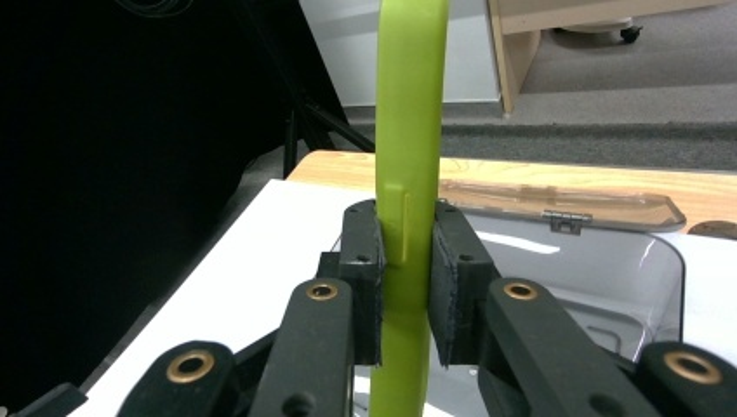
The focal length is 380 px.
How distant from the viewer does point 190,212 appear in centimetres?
143.3

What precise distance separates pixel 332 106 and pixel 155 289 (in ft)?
3.146

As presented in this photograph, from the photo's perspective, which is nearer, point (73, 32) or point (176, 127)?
point (73, 32)

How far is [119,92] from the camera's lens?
3.791ft

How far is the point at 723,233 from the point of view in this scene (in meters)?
0.327

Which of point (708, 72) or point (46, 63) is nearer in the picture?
point (46, 63)

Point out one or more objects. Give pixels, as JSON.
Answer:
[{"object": "board", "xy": [405, 174]}]

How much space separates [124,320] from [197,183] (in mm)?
537

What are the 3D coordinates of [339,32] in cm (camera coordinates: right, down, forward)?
(-11.5, -72.9, 155.7)

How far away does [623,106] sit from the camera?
1302mm

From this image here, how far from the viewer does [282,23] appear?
130.8 cm

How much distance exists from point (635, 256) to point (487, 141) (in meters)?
1.283

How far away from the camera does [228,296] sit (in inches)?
18.24

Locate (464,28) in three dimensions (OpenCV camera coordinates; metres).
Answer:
(0.340, -0.628, 1.312)

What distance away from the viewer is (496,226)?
29.8cm

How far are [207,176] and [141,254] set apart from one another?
0.366 metres

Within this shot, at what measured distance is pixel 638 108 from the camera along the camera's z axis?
1272 millimetres

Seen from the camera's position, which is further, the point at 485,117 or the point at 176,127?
the point at 485,117
